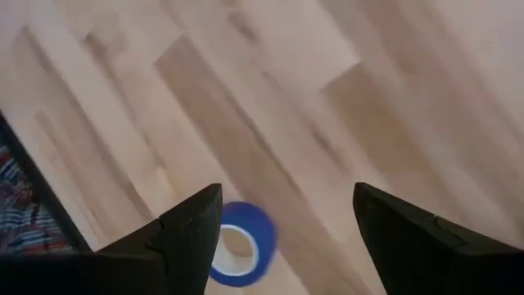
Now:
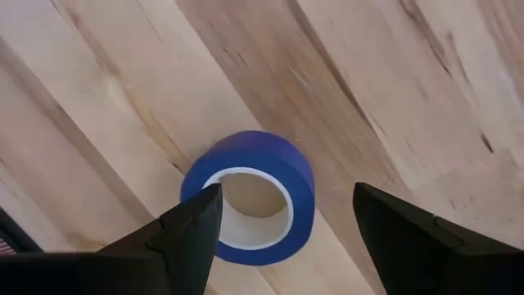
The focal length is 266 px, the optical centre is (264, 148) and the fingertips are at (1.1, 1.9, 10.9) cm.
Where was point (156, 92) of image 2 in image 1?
[185, 177]
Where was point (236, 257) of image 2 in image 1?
[224, 280]
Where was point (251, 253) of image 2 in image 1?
[234, 280]
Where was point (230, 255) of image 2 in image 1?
[221, 278]
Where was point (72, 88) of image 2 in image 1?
[139, 173]
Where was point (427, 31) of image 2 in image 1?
[329, 148]
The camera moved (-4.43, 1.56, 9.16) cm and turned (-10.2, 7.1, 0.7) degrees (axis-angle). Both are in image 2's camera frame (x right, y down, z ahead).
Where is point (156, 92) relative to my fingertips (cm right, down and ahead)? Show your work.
Match in image 1: (185, 177)
Lens distortion: small
Corrected for the turn = (185, 177) rotated by (10.2, -7.1, -0.7) degrees = (148, 131)
Disparity in y = 131 - 92 = 39 px
Pixels from centre = 131 - 148 = -17 px
Depth = (focal length * move down - pixels from centre * move ahead) / disparity = (266 * 1.56 - (-17) * 9.16) / 39 = (414.96 - (-155.72)) / 39 = 570.68 / 39 = 14.6 cm
Right of the camera = (x - centre x) * depth / focal length = (156 - 264) * 14.6 / 266 = -5.9 cm
Down from the camera = (y - centre y) * depth / focal length = (92 - 148) * 14.6 / 266 = -3.1 cm
Offset = (right, down, depth) - fingertips = (-5.9, -3.1, 14.6) - (1.1, 1.9, 10.9) = (-7.0, -5.0, 3.7) cm
Between the fingers? no
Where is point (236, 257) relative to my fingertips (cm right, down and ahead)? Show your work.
Match in image 1: (224, 280)
Lens distortion: small
Corrected for the turn = (224, 280) rotated by (10.2, -7.1, -0.7) degrees = (195, 228)
Disparity in x = 195 - 236 = -41 px
Pixels from centre = 195 - 264 = -69 px
Depth = (focal length * move right - pixels from centre * move ahead) / disparity = (266 * (-4.43) - (-69) * 9.16) / (-41) = (-1178.38 - (-632.04)) / (-41) = -546.34 / (-41) = 13.3 cm
Right of the camera = (x - centre x) * depth / focal length = (236 - 264) * 13.3 / 266 = -1.4 cm
Down from the camera = (y - centre y) * depth / focal length = (257 - 148) * 13.3 / 266 = 5.5 cm
Offset = (right, down, depth) - fingertips = (-1.4, 5.5, 13.3) - (1.1, 1.9, 10.9) = (-2.5, 3.6, 2.4) cm
Between the fingers? no
